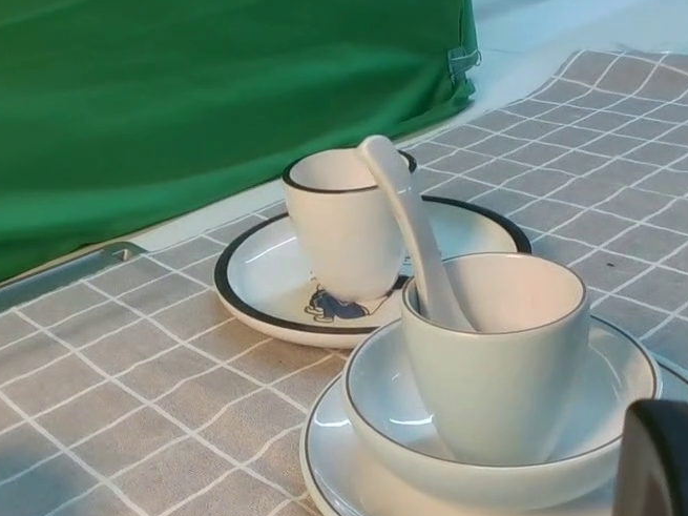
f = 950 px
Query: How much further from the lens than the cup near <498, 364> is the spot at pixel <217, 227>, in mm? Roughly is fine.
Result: 335mm
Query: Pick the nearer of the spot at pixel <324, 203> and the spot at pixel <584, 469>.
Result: the spot at pixel <584, 469>
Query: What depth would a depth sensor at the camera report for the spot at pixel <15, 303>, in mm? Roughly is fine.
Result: 599mm
